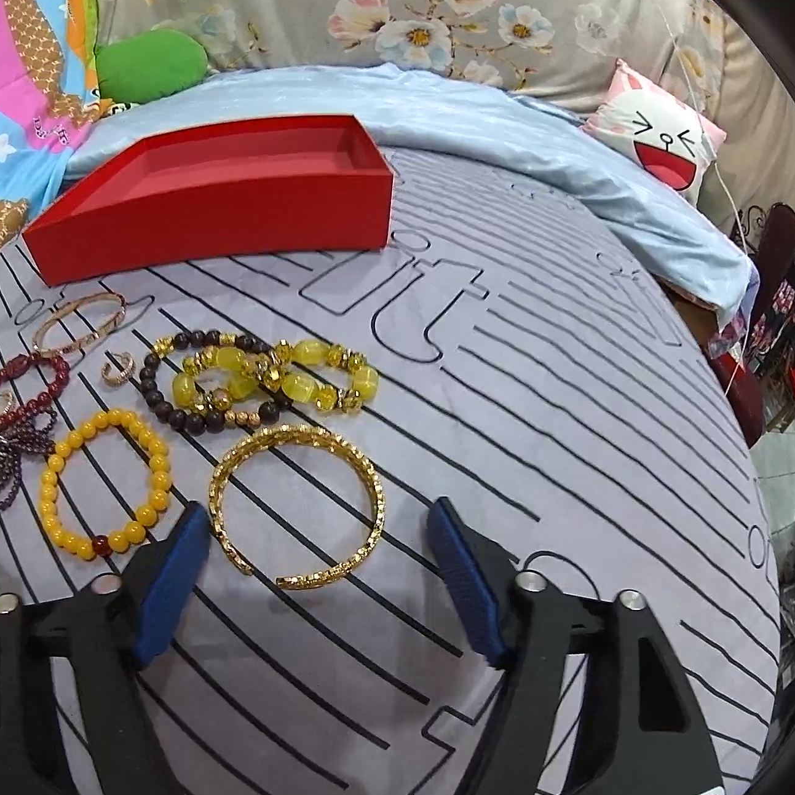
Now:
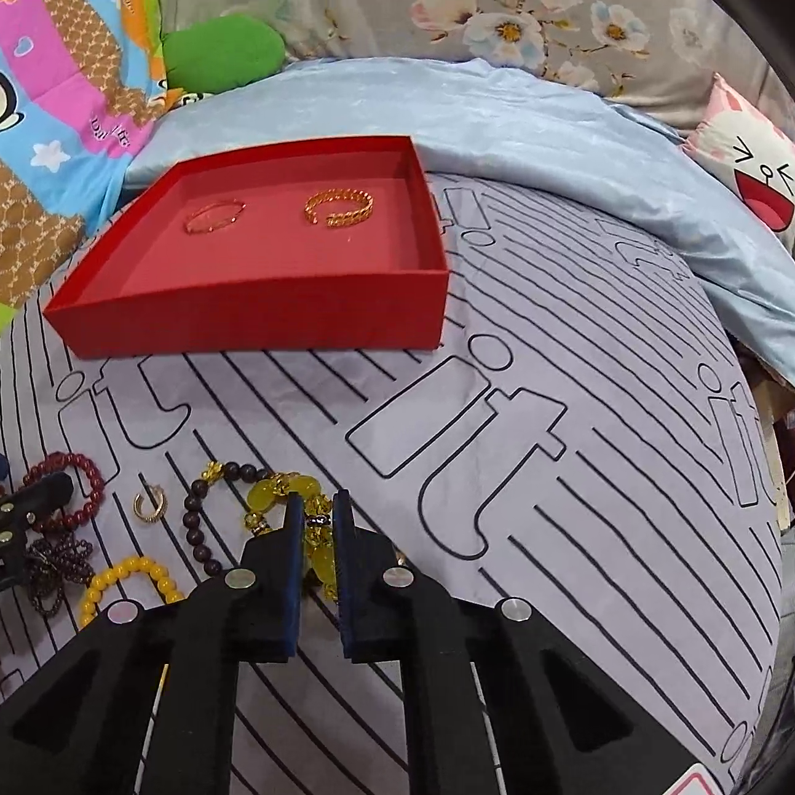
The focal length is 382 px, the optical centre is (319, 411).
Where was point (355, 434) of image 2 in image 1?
[307, 290]
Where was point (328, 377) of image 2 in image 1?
[278, 261]
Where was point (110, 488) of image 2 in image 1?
[75, 370]
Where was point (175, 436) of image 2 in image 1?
[141, 317]
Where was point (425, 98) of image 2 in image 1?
[339, 94]
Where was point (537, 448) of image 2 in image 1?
[464, 292]
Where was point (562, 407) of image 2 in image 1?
[478, 270]
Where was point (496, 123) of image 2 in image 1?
[403, 108]
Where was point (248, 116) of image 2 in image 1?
[179, 114]
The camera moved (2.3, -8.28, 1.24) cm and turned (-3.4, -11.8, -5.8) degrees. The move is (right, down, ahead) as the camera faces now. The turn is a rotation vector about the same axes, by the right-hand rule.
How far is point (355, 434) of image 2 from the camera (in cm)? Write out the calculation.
In image 1: (307, 290)
Lens distortion: small
Without the rotation = (307, 290) rotated by (3.4, 11.8, 5.8) degrees = (401, 265)
Disparity in y = 265 - 434 = -169 px
Pixels from centre = 265 - 411 = -146 px
Depth = (focal length * move down - pixels from centre * move ahead) / disparity = (382 * (-8.28) - (-146) * 1.24) / (-169) = (-3162.96 - (-181.04)) / (-169) = -2981.92 / (-169) = 17.6 cm
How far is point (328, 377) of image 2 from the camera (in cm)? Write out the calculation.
In image 1: (278, 261)
Lens distortion: too large to triangulate
Depth ~ 19.3 cm
